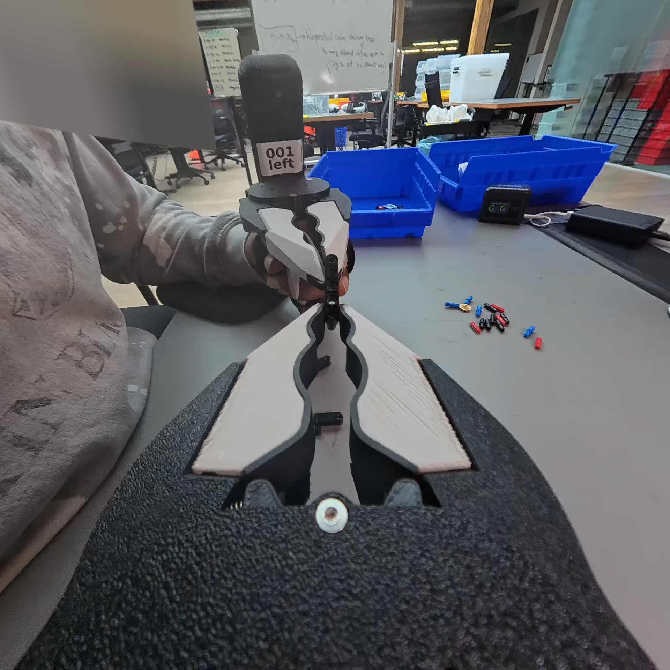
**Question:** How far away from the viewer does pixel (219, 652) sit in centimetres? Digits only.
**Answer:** 3.8

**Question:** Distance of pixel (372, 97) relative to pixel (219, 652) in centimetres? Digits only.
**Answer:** 508.7

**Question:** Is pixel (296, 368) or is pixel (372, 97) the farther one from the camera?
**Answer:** pixel (372, 97)

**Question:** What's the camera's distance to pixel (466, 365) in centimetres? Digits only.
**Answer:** 26.4

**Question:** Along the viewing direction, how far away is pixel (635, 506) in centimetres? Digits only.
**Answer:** 16.9

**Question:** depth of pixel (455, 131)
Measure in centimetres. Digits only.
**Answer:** 216.6

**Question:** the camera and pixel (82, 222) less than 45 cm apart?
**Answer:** yes

